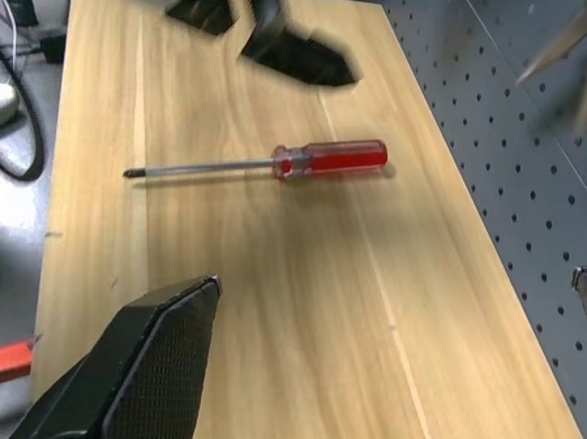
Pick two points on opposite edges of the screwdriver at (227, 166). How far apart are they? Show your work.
Actual size ≈ 18.1 cm
Edges: (124, 176), (387, 153)
Size in pixels = √((387 − 124)² + (176 − 153)²) = 264 px
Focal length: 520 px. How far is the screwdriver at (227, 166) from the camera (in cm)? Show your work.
Depth = focal length × actual size ÷ size in pixels = 520 × 18.1 ÷ 264 = 35.7 cm
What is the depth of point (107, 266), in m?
0.288
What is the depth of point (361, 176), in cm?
38.8
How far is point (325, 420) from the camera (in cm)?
26.9
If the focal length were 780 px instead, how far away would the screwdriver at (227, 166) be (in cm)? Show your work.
Depth = focal length × actual size ÷ size in pixels = 780 × 18.1 ÷ 264 = 53.5 cm
